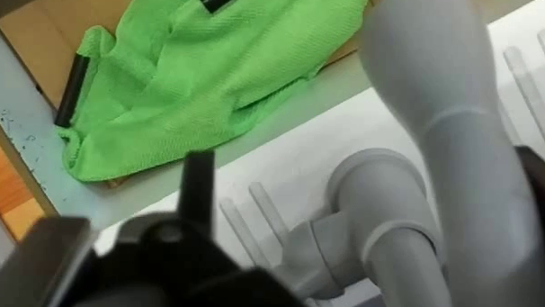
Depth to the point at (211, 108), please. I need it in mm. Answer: 369 millimetres
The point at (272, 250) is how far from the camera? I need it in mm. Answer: 357 millimetres
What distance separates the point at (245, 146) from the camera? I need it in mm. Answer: 358 millimetres
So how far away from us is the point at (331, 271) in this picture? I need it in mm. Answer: 295 millimetres
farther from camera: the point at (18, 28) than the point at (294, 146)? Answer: Yes
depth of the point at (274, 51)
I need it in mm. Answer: 366 millimetres
